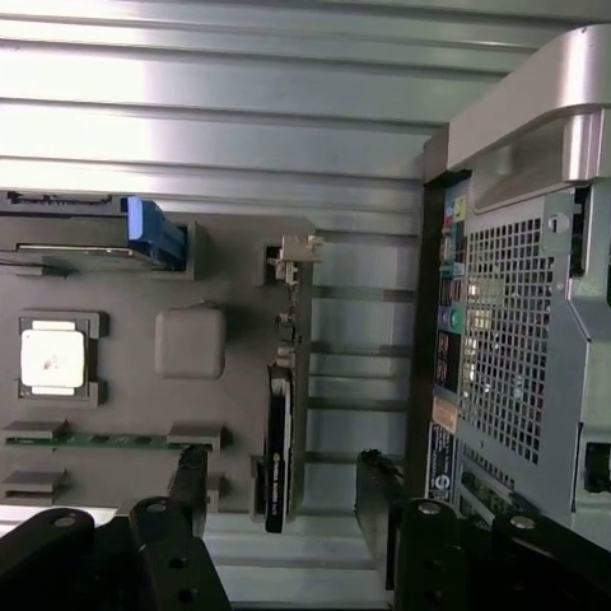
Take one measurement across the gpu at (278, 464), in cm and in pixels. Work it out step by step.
Actual span ≈ 9.5 cm
Edges: (277, 532), (280, 366)
Span in pixels = √((280 - 277)² + (532 - 366)²) = 166 px
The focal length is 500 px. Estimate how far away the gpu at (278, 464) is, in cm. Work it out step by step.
Depth = focal length × actual span / span in pixels = 500 × 9.5 / 166 = 28.6 cm
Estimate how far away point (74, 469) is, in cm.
35.2
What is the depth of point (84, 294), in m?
0.346
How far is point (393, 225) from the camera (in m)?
0.356
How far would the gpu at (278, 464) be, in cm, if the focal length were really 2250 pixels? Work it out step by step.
Depth = focal length × actual span / span in pixels = 2250 × 9.5 / 166 = 128.8 cm
